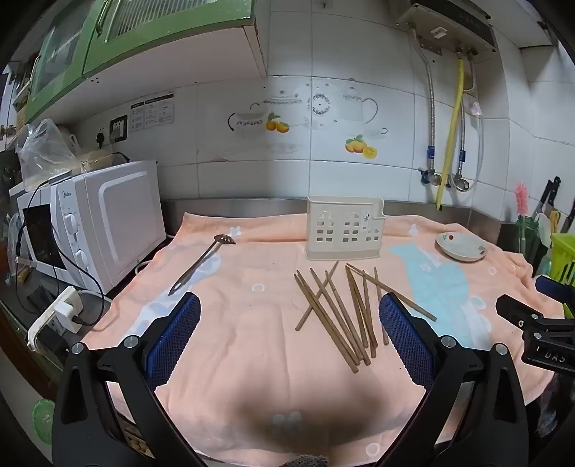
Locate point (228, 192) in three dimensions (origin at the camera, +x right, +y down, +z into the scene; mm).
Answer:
(-181, -118, 632)

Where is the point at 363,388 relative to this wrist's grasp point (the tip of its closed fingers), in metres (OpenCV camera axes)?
(0.091, 0.159, 0.082)

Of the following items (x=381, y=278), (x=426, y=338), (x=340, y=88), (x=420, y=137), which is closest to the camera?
(x=426, y=338)

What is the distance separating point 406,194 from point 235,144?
55.1 cm

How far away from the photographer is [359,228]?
50.2 centimetres

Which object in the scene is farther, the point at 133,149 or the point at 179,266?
the point at 133,149

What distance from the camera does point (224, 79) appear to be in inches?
19.84

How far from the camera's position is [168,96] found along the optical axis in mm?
507

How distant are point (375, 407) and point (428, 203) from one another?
657 mm

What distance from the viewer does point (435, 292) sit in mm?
387

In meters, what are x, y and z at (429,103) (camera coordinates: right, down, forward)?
(0.455, -0.421, 0.524)

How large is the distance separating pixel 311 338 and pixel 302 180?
44.6 centimetres

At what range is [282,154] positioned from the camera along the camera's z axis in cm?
59.5

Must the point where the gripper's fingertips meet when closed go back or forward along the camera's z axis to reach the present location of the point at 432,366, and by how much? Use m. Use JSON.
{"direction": "back", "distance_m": 0.076}

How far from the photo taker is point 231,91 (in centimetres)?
52.0

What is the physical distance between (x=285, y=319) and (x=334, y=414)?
17.8 centimetres

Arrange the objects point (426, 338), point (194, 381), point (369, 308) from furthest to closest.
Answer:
point (369, 308) → point (194, 381) → point (426, 338)

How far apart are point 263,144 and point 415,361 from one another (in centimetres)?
60.8

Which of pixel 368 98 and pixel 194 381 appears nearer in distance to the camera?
pixel 194 381

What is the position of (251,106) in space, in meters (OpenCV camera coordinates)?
(-0.107, -0.350, 0.540)

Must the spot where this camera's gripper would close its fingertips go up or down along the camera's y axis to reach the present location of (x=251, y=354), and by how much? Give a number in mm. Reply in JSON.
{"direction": "down", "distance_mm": 132}

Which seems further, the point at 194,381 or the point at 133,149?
the point at 133,149

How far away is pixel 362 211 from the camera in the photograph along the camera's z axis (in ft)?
1.59

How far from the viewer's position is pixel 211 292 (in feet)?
1.24

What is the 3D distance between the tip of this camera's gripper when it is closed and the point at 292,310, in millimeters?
248

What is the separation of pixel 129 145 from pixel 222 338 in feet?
2.22

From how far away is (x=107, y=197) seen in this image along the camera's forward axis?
333mm
